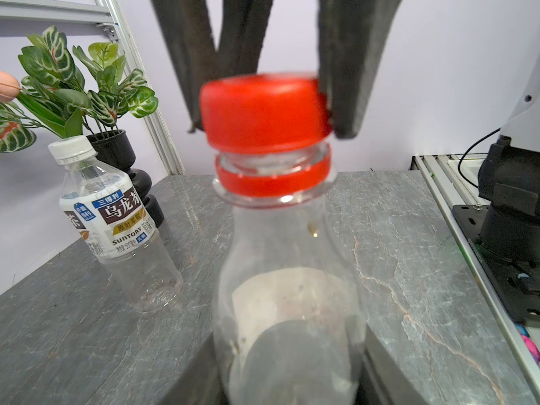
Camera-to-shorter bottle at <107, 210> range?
237 millimetres
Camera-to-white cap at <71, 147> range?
223 millimetres
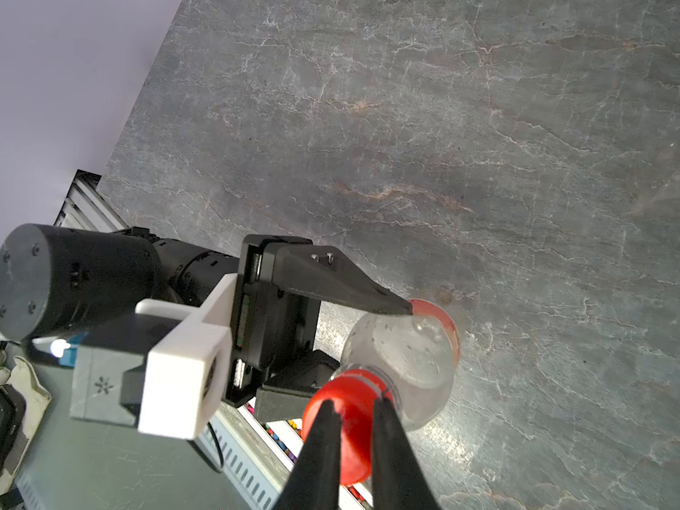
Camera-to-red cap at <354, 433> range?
96 millimetres
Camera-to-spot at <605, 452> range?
266 millimetres
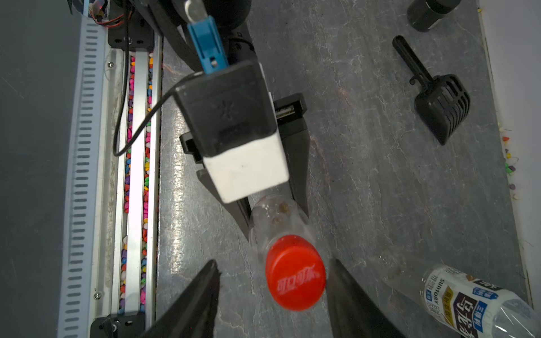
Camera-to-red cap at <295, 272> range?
87 millimetres
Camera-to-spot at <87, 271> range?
293 millimetres
